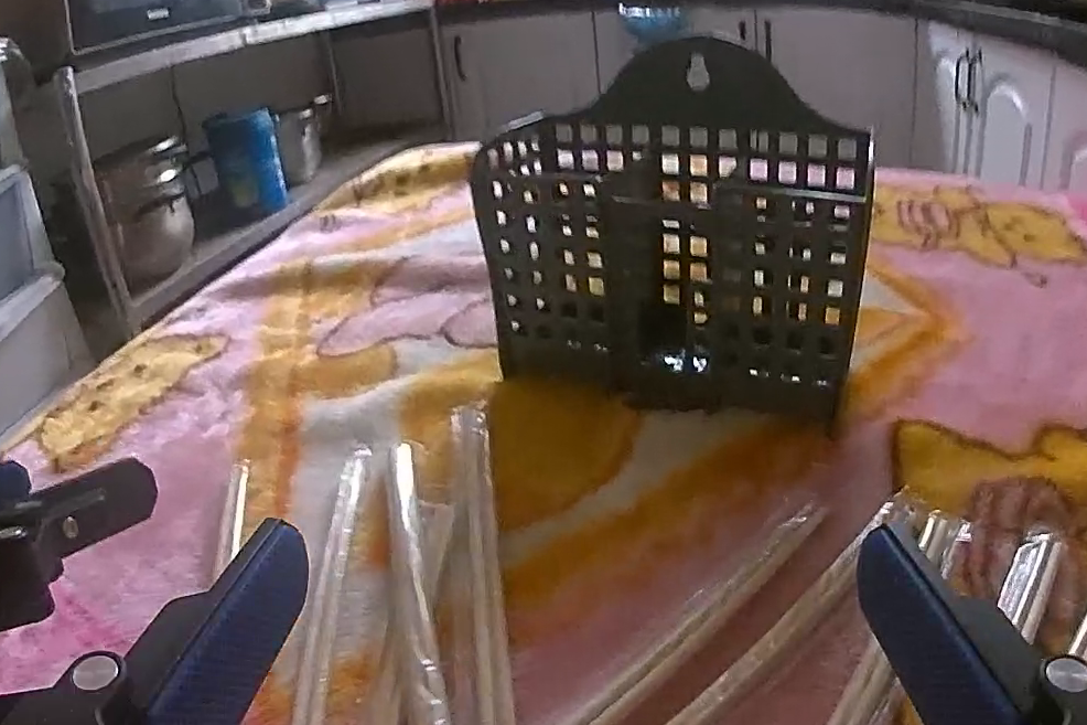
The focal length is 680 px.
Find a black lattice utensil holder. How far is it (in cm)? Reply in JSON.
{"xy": [673, 236], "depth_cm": 28.9}
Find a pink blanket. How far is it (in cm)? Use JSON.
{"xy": [1045, 366], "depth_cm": 30.7}
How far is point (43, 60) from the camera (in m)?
0.673
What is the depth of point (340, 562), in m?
0.242
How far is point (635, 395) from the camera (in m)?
0.320
